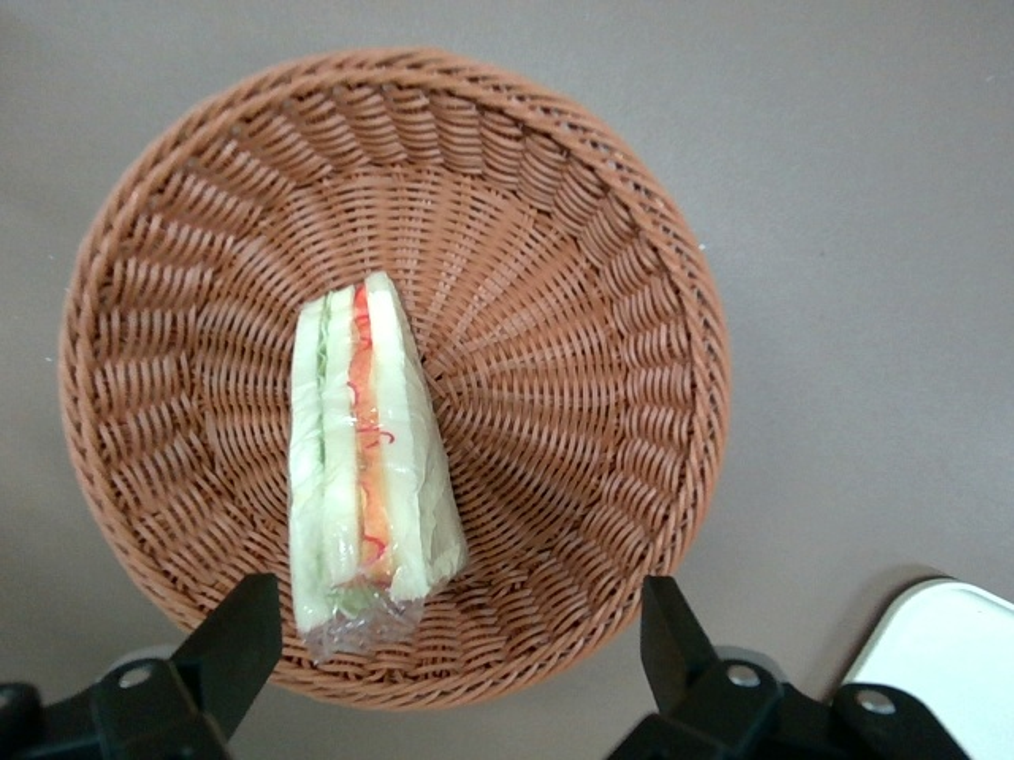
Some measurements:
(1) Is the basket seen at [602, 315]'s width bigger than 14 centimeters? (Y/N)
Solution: Y
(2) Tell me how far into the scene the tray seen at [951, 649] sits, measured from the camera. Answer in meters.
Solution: It's about 0.343 meters away.
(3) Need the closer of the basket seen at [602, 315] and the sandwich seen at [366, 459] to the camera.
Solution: The sandwich is closest.
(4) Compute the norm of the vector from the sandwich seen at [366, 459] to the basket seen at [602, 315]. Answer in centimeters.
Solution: It comes to 14.0 centimeters.
